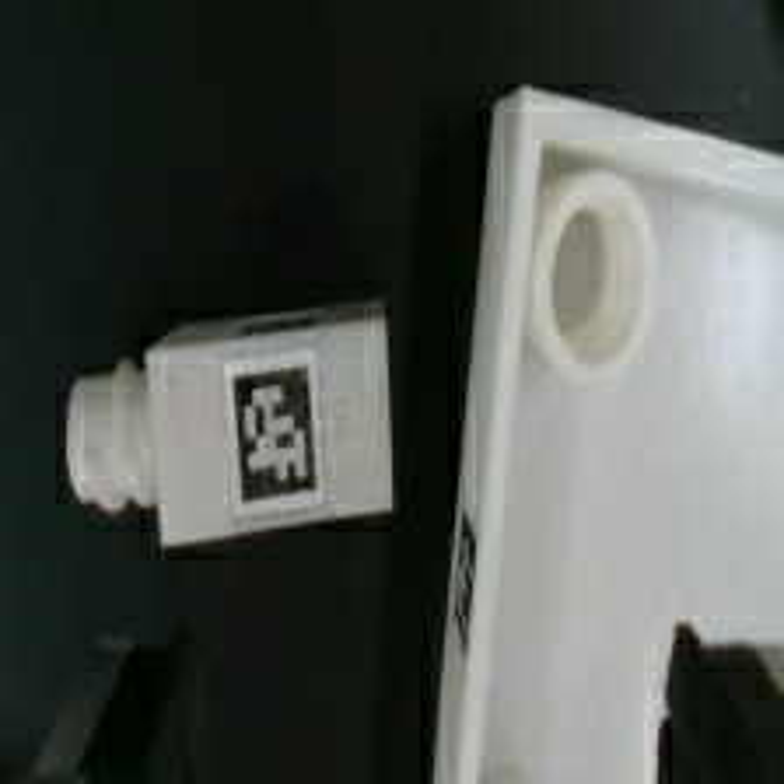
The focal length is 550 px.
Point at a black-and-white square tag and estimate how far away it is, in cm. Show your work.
Location: (274, 414)
Edge pixels: (227, 436), (318, 431)
Span in pixels = √((318 - 227)² + (436 - 431)²) = 91 px
True span ≈ 2.4 cm
Distance = focal length × true span / span in pixels = 550 × 2.4 / 91 = 14.5 cm
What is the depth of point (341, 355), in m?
0.146
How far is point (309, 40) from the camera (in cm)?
16.6
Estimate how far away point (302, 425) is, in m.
0.148
